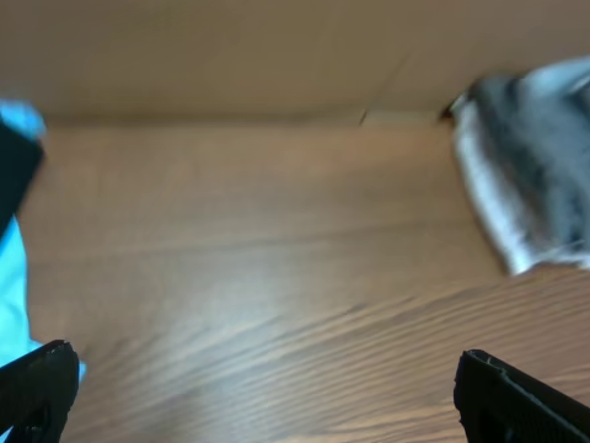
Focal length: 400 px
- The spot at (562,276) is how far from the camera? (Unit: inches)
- About 23.2in.
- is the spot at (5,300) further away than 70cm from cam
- No
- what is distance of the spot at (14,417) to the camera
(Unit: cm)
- I'd say 7.0cm.
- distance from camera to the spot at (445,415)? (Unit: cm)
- Roughly 46.0cm from the viewpoint.
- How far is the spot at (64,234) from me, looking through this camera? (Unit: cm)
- About 40.5cm from the camera.
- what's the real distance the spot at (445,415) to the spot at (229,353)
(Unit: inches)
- roughly 10.1in
